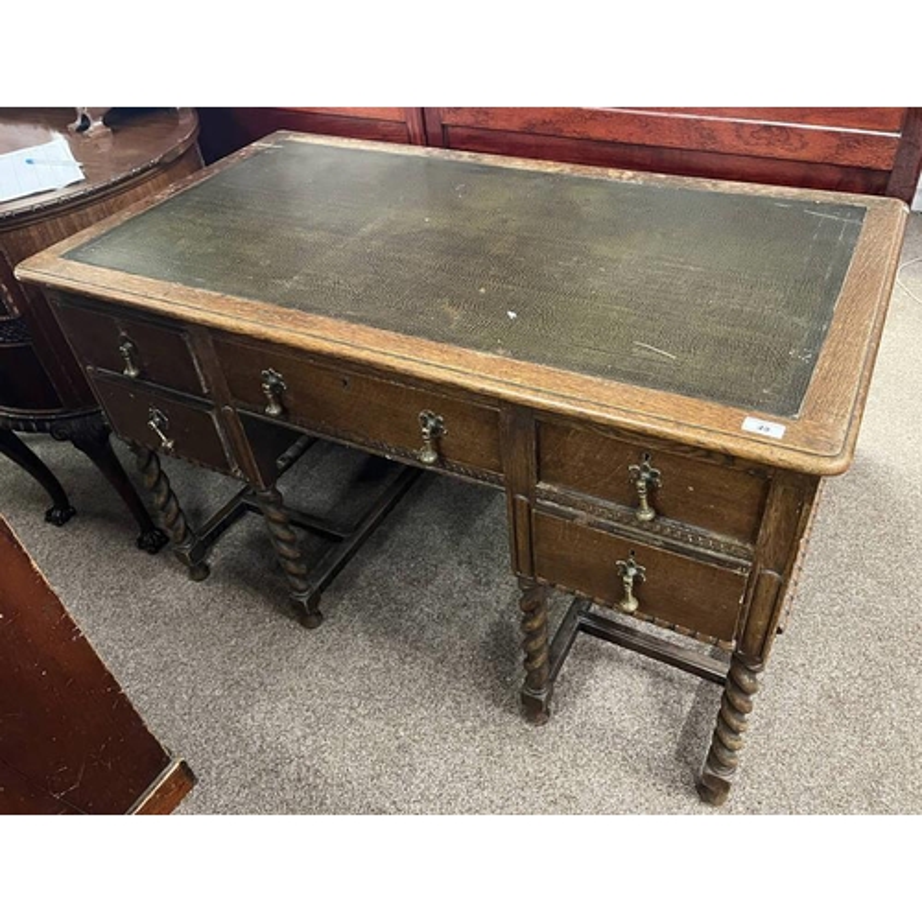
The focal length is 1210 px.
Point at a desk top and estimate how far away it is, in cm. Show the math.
Pixel: (531, 281)
Edges: (37, 259), (878, 332)
Apparent size = sqrt((878 - 37)**2 + (332 - 259)**2) = 844 px
True size ~ 113.2 cm
Depth = focal length * true size / apparent size = 1210 * 113.2 / 844 = 162.3 cm
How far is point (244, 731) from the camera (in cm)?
196.1
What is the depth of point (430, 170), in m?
1.947
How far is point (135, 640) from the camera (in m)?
2.138
